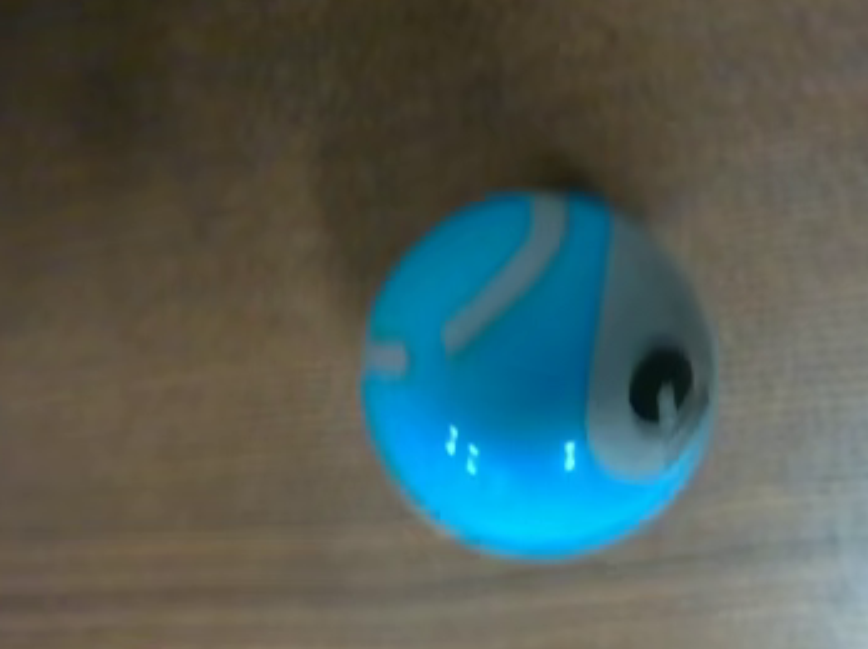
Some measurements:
is the blue ball over 4 inches wide
Reply YES or NO.
Answer: NO
